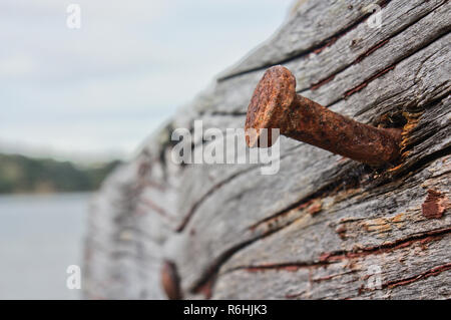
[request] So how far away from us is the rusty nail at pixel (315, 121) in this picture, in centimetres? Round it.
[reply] Roughly 18 centimetres from the viewpoint.
